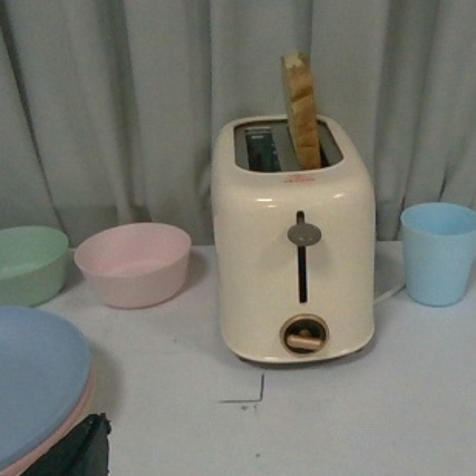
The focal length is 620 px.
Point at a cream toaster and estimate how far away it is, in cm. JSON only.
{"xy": [294, 229], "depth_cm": 43.7}
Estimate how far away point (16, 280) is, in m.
0.59
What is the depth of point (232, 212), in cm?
45.8
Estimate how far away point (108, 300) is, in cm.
60.3
